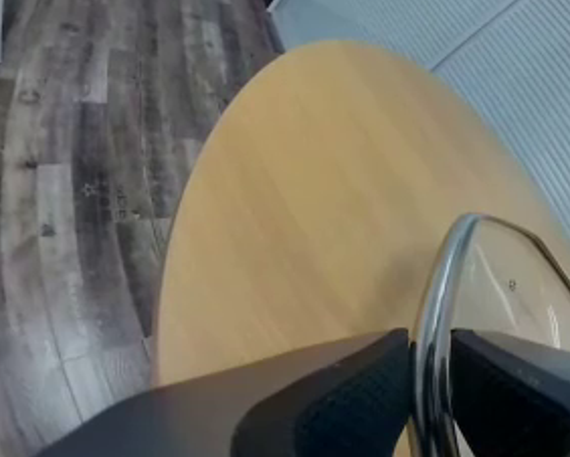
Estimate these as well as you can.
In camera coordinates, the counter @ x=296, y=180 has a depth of 19.5 centimeters.
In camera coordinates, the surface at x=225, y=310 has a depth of 14.0 centimeters.
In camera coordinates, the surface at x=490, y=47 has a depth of 72.7 centimeters.
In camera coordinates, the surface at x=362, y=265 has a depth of 19.0 centimeters.
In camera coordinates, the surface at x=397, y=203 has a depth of 24.2 centimeters.
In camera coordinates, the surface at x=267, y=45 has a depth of 150.6 centimeters.
